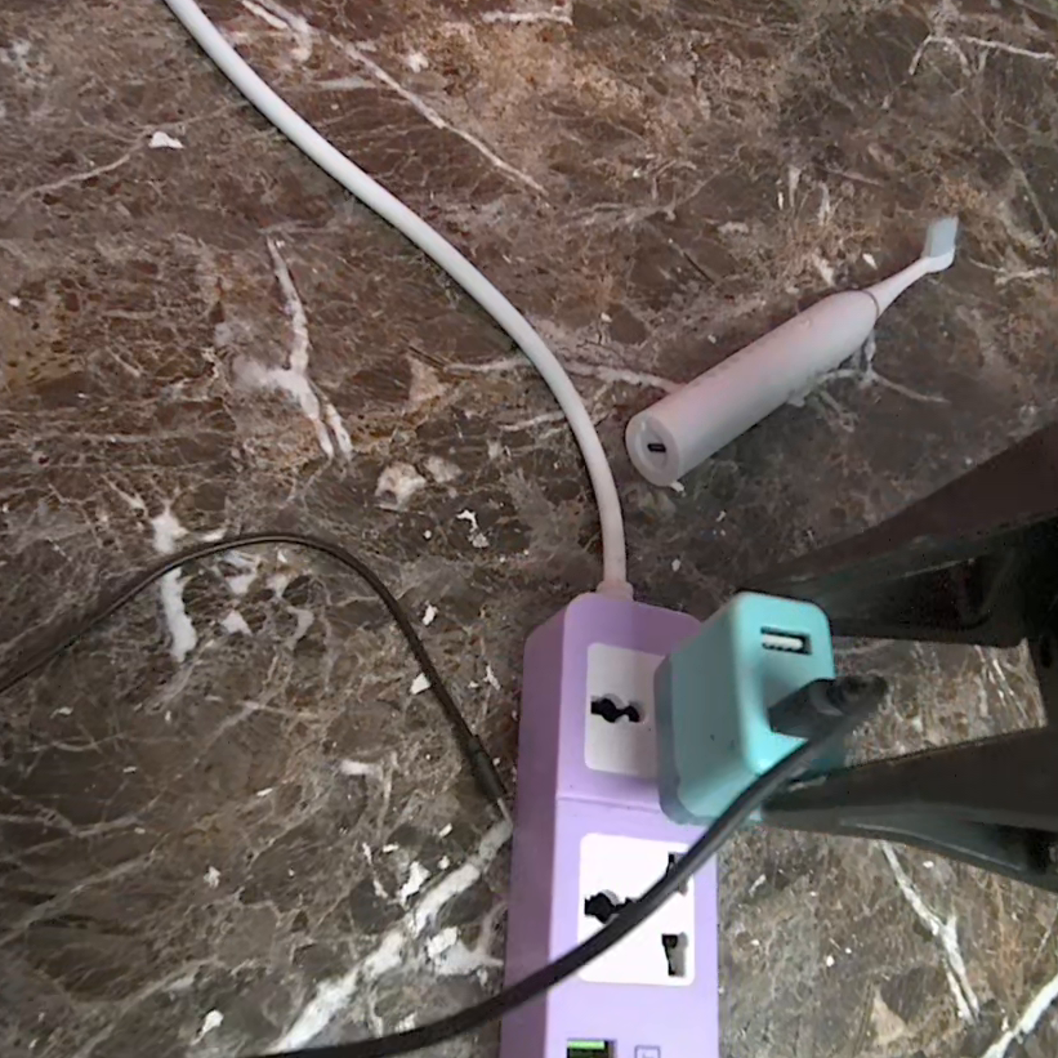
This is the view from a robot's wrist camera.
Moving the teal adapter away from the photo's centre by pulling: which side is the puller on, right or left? Right.
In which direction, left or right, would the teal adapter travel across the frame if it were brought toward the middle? Left.
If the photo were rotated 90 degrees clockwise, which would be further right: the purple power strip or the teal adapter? The teal adapter.
